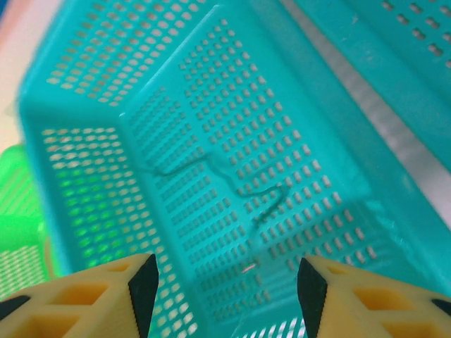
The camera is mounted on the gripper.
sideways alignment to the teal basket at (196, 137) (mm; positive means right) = -32
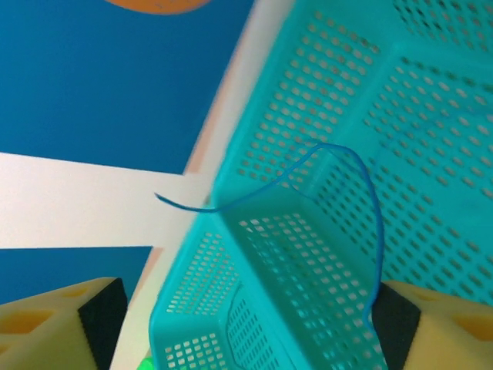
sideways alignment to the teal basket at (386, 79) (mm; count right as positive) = 130
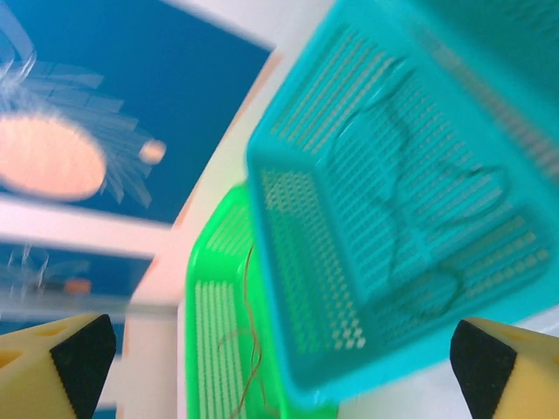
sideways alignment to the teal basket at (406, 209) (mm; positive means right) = 130
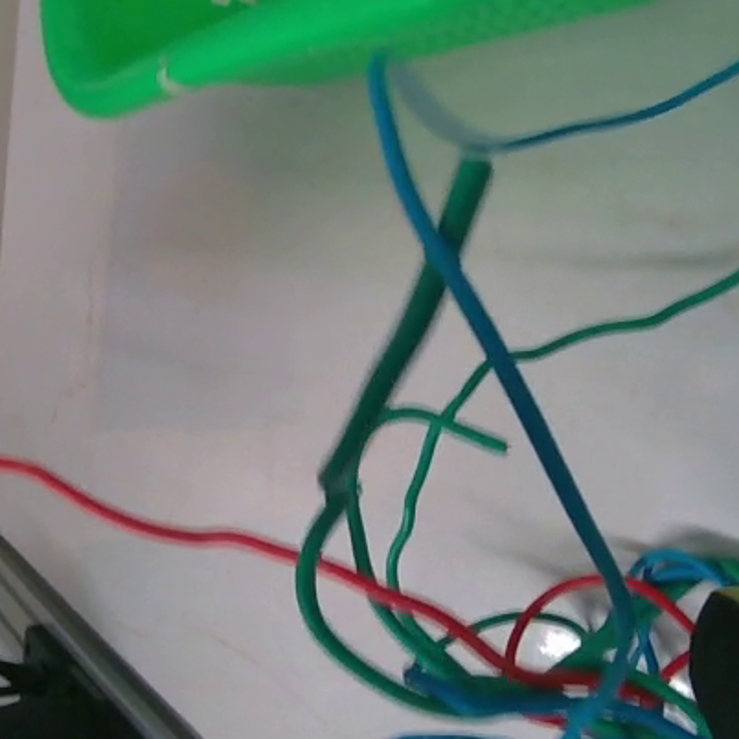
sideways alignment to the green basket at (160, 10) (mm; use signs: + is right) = -70
